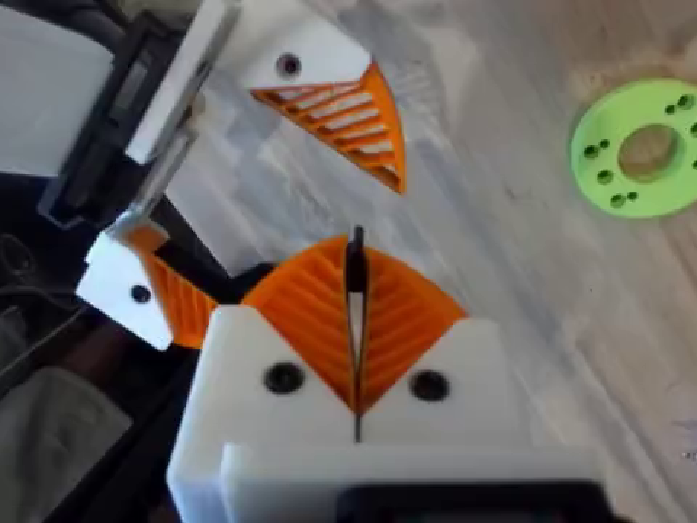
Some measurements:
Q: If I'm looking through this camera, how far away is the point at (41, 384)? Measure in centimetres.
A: About 117.7 centimetres.
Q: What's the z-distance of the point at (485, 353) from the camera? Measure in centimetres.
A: About 13.0 centimetres.
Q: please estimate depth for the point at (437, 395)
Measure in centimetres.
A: About 12.2 centimetres.
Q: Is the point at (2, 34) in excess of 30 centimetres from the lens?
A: Nope.
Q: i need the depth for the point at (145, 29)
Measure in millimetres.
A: About 191 millimetres.
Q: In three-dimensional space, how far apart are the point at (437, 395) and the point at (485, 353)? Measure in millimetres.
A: About 18 millimetres.
